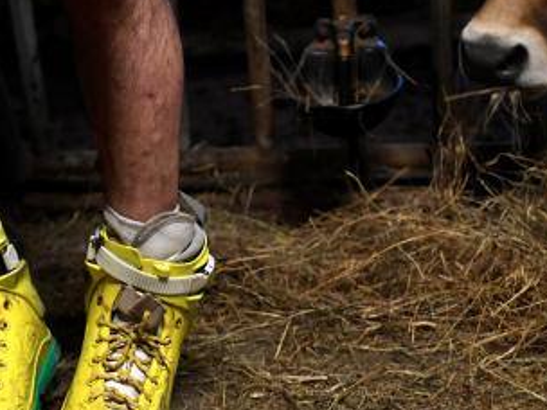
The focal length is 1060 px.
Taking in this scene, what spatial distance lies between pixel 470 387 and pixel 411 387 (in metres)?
0.12

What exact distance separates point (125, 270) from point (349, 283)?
776mm

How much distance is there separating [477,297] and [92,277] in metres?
0.88

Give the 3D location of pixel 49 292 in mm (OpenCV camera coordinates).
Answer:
(-546, 212, 2622)

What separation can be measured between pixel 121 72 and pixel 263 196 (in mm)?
1217

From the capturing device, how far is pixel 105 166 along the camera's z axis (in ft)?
6.20

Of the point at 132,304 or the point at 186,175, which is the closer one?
the point at 132,304

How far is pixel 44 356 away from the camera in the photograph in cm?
198

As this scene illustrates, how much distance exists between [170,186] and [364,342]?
2.04 ft

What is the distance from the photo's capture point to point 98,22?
1770 millimetres

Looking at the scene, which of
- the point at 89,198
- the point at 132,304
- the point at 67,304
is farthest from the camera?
the point at 89,198

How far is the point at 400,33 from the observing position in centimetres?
468

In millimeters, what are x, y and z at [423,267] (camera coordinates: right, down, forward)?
(350, 144, 2463)

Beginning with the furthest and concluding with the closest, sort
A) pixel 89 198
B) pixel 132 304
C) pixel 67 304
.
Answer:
pixel 89 198
pixel 67 304
pixel 132 304

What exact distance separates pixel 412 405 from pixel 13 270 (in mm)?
787

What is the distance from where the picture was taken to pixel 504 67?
8.24ft

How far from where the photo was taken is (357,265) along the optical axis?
8.23 feet

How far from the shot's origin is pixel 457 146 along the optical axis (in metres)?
2.75

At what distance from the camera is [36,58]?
9.95 ft

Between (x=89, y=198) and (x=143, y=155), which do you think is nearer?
(x=143, y=155)

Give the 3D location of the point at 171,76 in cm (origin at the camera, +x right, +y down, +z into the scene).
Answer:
(-18, -23, 186)

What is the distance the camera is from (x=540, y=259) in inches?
93.6

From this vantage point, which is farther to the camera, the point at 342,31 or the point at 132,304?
the point at 342,31
